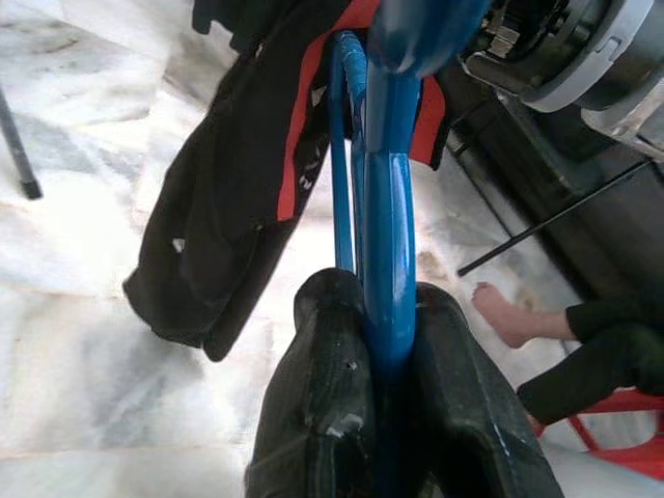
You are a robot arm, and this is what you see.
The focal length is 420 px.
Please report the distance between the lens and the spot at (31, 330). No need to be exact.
I'd estimate 67cm.
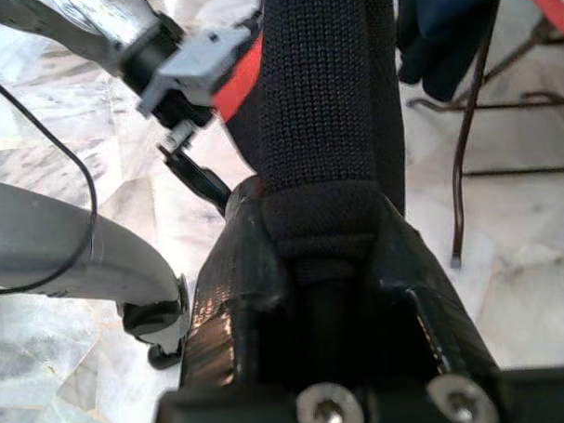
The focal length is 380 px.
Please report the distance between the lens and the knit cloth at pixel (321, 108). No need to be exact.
I'd estimate 6cm.
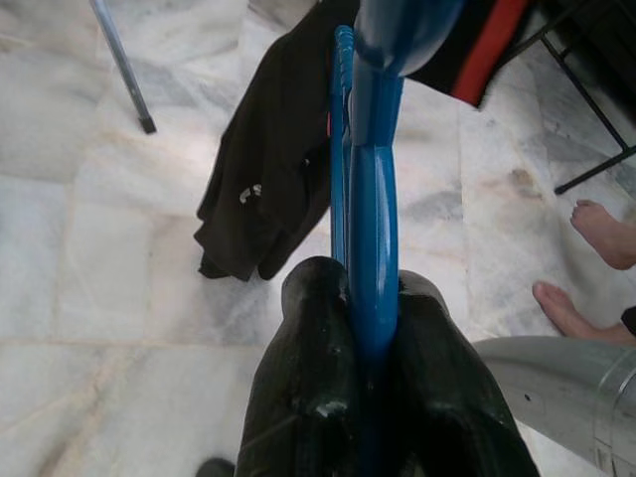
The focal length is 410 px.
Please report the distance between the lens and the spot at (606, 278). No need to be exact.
I'd estimate 112cm.
